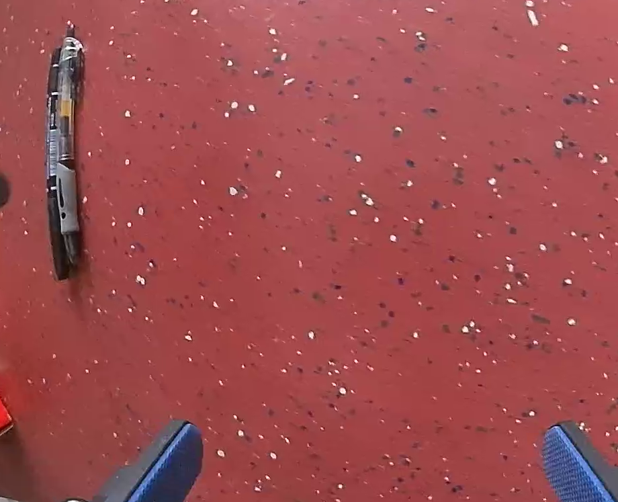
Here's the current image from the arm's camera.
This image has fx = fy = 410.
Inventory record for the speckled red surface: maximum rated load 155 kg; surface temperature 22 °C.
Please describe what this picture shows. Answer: The picture shows a red surface with white and dark speckles, with two pens lying side by side at the upper left, part of a red object at the left edge, and two blue-padded gripper fingers at the bottom corners.
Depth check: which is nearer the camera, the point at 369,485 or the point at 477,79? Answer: point at 477,79
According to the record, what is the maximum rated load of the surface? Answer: 155 kg
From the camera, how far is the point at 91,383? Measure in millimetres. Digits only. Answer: 221
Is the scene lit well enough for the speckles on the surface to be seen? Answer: Yes, the lighting is adequate and the speckles are clearly visible.
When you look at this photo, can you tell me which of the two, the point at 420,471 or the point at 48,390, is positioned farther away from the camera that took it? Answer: point at 48,390
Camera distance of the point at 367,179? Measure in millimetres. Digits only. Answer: 158
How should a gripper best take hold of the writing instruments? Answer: It should close gently across their narrow width, near the middle of their length, so that they do not roll or slip.
